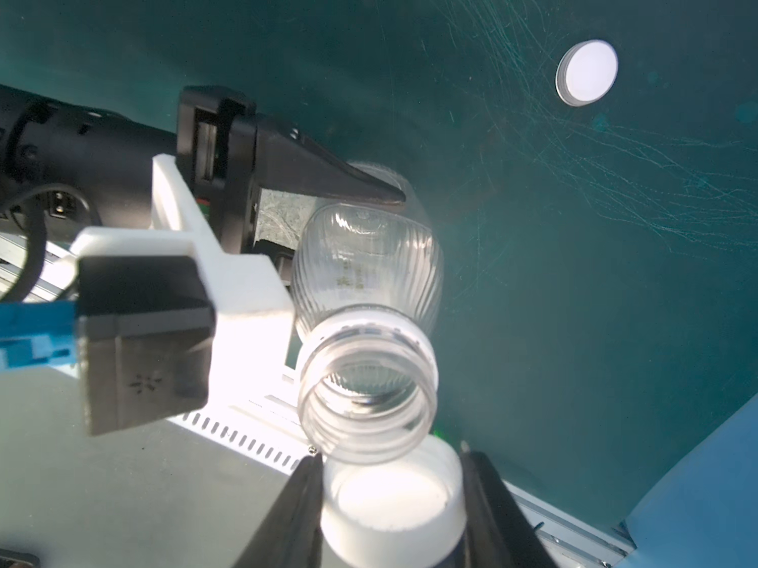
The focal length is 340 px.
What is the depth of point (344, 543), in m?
0.08
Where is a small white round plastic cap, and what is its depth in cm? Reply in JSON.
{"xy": [587, 72], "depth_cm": 25.6}
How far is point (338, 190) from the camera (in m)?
0.16
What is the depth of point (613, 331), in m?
0.34
